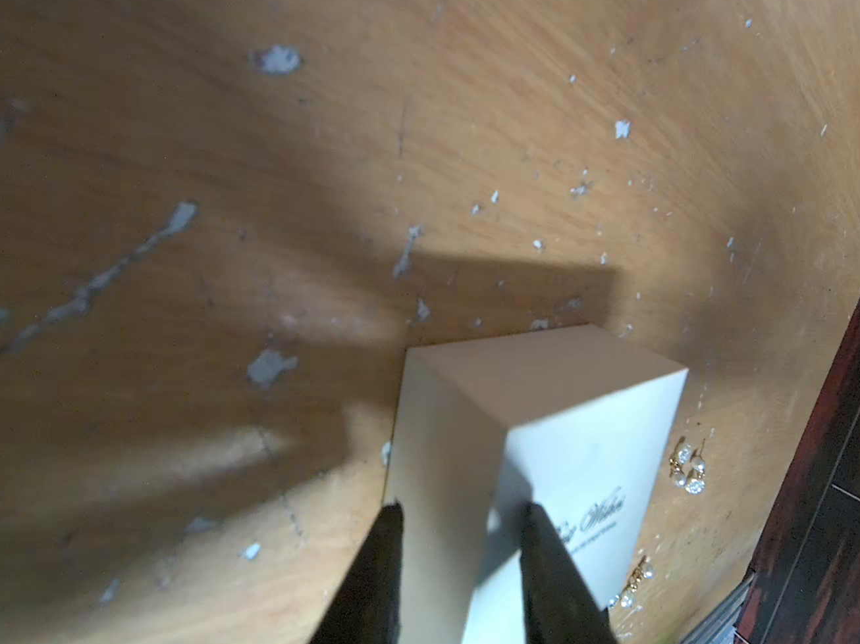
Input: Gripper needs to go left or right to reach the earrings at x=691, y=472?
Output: right
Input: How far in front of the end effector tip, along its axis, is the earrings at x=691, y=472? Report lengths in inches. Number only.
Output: 5.5
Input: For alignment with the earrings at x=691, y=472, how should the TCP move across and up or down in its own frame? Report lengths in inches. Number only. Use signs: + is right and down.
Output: (6.3, 6.0)
